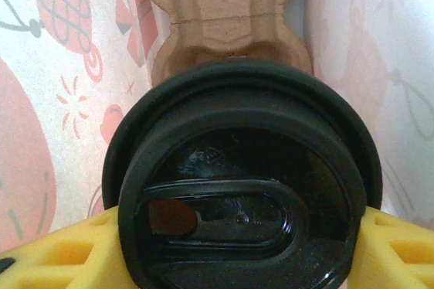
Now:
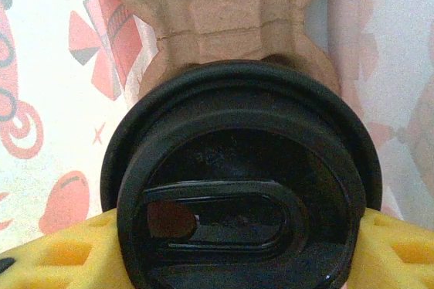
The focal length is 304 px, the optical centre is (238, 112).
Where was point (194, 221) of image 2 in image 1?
moved
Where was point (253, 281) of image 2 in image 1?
moved
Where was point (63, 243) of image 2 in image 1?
on the gripper
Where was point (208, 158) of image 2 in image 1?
moved
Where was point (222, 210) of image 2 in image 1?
moved
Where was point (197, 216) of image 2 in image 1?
moved
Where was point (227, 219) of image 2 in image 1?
moved
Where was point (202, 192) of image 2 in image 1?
moved
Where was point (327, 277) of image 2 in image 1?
on the gripper
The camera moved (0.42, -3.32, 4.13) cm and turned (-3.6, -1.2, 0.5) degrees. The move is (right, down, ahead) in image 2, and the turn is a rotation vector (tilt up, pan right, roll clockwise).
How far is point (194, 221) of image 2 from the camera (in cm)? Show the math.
Match in image 1: it moved, so can't triangulate
Depth ≈ 8.3 cm
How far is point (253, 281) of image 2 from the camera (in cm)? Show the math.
Match in image 1: it moved, so can't triangulate
Depth ≈ 8.5 cm
